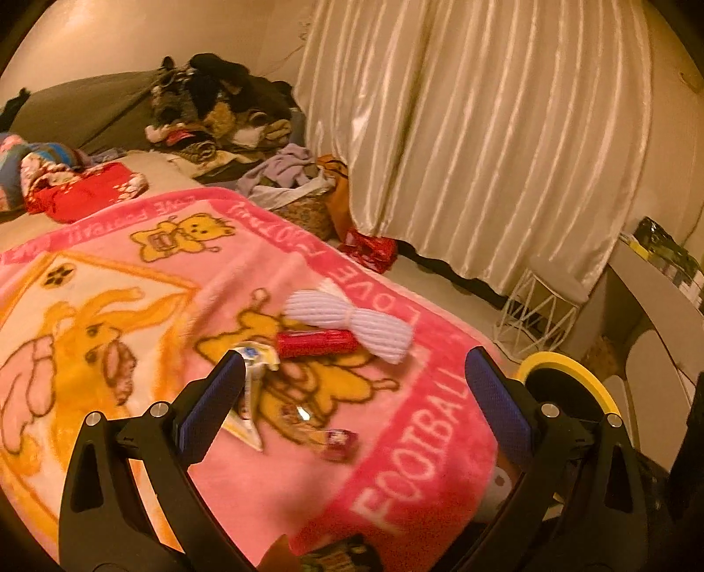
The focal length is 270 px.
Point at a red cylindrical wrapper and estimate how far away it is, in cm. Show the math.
Location: (315, 343)
Endpoints: (275, 345), (358, 342)
Apparent span = sqrt((358 - 275)^2 + (345 - 342)^2) = 83 px
Physical span ≈ 9.1 cm
Depth = focal length * physical span / apparent span = 270 * 9.1 / 83 = 29.6 cm
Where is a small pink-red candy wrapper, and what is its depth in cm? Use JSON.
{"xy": [339, 442], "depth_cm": 18.9}
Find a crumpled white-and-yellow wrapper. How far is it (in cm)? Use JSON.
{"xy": [253, 396], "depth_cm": 22.6}
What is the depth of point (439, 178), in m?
1.327
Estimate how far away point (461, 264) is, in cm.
142.8
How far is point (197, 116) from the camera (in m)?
1.160
